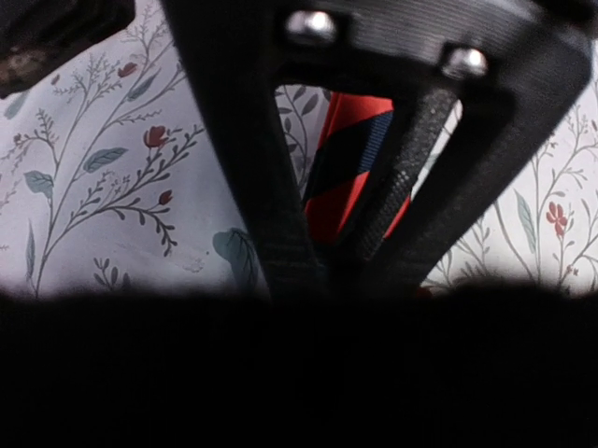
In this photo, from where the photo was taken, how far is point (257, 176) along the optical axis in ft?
0.162

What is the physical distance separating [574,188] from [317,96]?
139 mm

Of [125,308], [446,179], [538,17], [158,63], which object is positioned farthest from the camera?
[158,63]

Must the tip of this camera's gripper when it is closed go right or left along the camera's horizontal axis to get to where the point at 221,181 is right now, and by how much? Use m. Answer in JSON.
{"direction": "left", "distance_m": 0.029}

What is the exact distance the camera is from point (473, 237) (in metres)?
0.112

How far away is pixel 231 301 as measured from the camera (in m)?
0.105

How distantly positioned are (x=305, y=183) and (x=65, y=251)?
0.104 metres

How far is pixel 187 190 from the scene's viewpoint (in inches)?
4.62

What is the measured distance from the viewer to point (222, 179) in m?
0.119

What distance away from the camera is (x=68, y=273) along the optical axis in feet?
0.349

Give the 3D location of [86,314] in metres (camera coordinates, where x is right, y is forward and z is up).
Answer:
(-0.081, 0.102, -0.037)

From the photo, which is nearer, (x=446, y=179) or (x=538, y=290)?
(x=446, y=179)

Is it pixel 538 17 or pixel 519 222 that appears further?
pixel 519 222

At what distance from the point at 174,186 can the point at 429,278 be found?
0.102 metres

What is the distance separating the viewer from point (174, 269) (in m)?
0.108

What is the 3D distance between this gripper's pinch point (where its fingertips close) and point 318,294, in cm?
4.6

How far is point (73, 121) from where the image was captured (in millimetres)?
130

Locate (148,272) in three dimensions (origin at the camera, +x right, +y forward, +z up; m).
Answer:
(-0.054, 0.107, -0.019)

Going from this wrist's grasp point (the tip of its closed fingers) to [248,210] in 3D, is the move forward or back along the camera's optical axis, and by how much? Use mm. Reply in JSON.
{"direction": "back", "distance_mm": 40}

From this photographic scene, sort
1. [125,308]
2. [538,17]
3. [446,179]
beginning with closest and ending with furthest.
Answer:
[538,17] < [446,179] < [125,308]

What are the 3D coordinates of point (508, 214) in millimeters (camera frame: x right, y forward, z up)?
(91, 115, 2)

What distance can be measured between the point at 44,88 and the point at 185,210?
13.5 centimetres

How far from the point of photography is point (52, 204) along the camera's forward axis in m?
0.115

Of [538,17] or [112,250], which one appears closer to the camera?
[538,17]

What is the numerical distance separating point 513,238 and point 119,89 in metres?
0.196

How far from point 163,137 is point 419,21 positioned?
118mm

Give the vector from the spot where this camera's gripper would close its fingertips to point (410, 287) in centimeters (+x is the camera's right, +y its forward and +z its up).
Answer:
(2.4, -2.9, 3.7)
